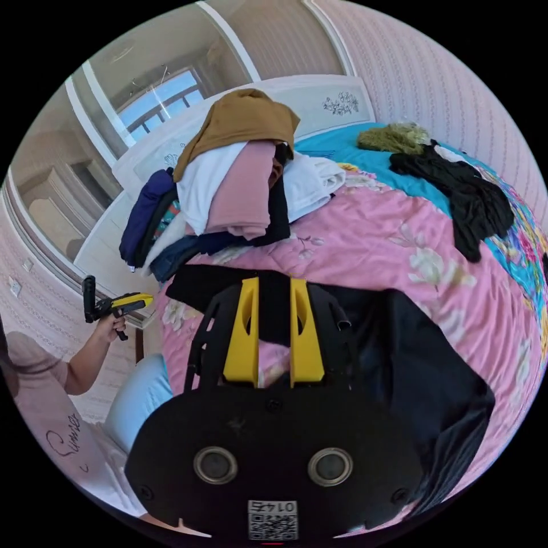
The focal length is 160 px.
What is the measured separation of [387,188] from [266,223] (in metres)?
0.575

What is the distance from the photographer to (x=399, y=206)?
17.00 inches

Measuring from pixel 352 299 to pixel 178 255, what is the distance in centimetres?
73.7

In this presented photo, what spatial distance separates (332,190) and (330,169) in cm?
8.2

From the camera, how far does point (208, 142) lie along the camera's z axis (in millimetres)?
344

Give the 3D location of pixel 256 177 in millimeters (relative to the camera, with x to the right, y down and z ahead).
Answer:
(-38, -255, 360)

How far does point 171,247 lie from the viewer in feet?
2.189

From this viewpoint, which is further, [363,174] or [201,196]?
[363,174]

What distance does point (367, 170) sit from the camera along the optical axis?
62.6cm

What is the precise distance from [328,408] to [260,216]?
0.391 m

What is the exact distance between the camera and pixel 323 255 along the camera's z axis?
44.8 centimetres

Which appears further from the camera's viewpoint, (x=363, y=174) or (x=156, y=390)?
(x=363, y=174)

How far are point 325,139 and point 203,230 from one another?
1369 mm

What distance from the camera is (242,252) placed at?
1.945 ft

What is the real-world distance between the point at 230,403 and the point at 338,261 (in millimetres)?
433

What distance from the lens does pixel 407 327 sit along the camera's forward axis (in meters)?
0.264

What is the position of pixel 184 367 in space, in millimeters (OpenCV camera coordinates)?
(-268, 270, 407)

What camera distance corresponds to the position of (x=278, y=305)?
1.320ft

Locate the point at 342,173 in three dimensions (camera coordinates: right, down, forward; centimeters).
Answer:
(27.0, -40.0, 49.7)

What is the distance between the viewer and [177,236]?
0.650 meters
